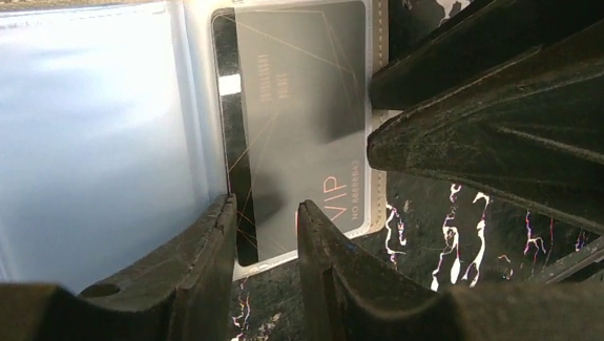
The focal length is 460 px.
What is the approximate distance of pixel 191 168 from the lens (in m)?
0.136

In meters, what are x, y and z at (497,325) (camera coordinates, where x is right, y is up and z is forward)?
(0.014, -0.011, 0.033)

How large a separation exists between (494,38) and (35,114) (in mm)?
131

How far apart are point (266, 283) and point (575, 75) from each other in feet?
0.403

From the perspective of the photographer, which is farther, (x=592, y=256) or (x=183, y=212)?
(x=592, y=256)

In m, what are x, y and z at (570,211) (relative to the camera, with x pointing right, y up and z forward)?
(0.075, -0.011, 0.133)

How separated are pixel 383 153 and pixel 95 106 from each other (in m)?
0.085

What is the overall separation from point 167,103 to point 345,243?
0.208ft

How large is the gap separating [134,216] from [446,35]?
0.356 feet

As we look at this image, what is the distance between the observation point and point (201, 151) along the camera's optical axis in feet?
0.446

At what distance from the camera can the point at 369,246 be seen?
20.1cm

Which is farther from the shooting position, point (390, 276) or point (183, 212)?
point (183, 212)

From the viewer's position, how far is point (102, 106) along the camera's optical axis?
11.6 cm

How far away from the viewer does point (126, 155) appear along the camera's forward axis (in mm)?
123

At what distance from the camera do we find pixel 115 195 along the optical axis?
12.4 cm

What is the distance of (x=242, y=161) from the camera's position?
0.472 ft

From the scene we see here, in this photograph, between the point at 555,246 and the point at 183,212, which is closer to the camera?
the point at 183,212

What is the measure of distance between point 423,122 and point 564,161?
41 mm

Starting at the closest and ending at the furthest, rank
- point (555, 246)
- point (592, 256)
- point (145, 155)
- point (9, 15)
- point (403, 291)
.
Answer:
point (403, 291) → point (9, 15) → point (145, 155) → point (555, 246) → point (592, 256)

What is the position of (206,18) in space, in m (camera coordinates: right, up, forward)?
(-0.027, 0.043, 0.126)

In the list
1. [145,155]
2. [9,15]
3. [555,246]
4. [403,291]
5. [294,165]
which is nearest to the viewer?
[403,291]

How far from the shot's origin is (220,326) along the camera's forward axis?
0.371 feet

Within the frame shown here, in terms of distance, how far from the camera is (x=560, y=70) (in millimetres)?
108
